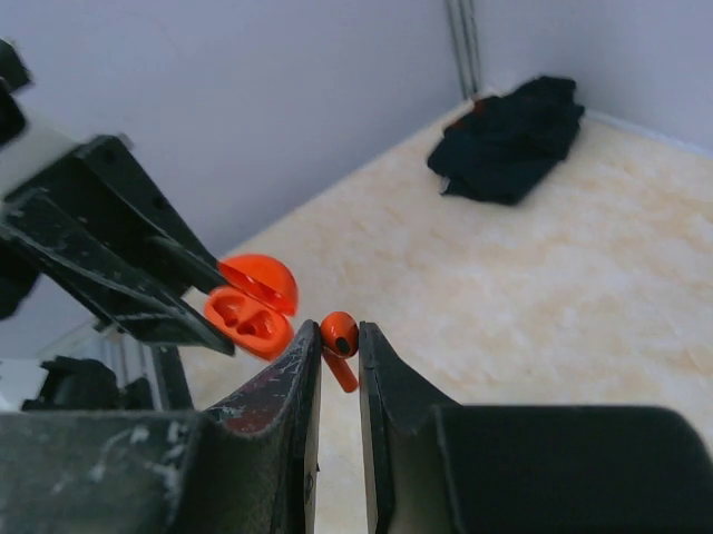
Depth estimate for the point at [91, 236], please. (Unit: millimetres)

Roughly 210mm from the viewpoint.

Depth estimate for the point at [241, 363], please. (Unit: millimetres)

Roughly 572mm from the viewpoint.

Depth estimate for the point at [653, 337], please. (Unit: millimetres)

Roughly 415mm from the viewpoint.

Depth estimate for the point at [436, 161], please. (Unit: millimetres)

Roughly 670mm from the viewpoint.

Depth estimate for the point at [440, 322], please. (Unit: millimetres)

Roughly 510mm from the viewpoint.

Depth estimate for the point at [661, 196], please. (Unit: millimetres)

Roughly 522mm from the viewpoint.

